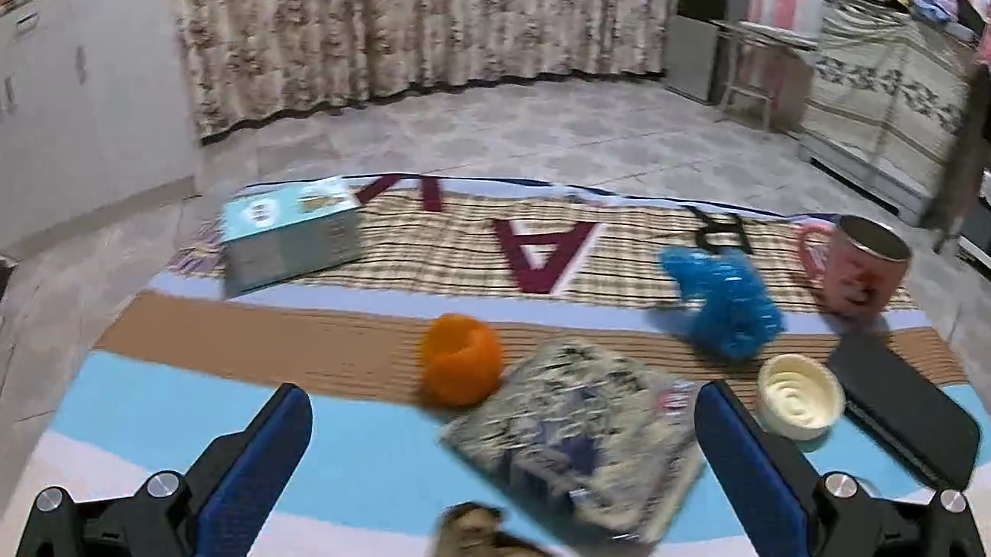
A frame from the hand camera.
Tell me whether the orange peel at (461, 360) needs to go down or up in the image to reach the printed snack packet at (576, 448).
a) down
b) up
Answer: a
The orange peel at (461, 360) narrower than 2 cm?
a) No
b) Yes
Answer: a
